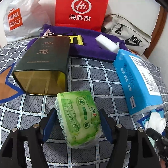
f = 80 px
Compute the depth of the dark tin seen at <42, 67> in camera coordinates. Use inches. About 3.3 in.
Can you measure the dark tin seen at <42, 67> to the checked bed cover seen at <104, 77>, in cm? About 13.9 cm.
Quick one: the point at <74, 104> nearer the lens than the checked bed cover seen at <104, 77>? Yes.
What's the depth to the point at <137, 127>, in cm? About 11.9 cm.
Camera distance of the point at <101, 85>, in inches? About 6.5 in.
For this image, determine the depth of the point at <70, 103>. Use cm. About 9.6 cm.
